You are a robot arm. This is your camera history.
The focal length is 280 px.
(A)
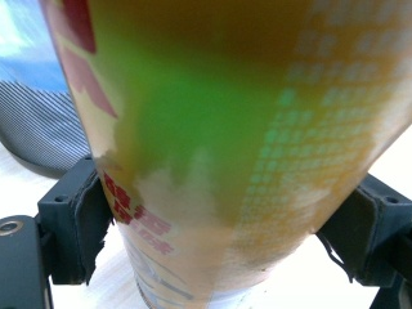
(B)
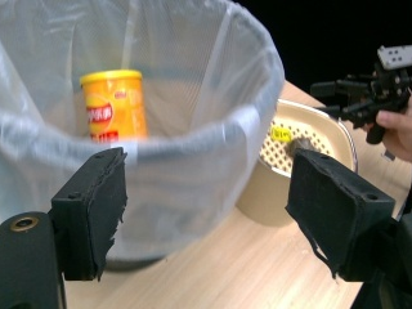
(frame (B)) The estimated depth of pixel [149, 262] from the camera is 14 inches.
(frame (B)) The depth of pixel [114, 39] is 12 inches.
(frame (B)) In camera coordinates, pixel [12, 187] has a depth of 6 inches.
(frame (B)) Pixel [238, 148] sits 7 inches from the camera.
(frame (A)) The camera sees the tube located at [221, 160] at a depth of 2 inches.
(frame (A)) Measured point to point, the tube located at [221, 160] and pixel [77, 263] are 2 inches apart.
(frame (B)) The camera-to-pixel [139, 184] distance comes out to 6 inches.
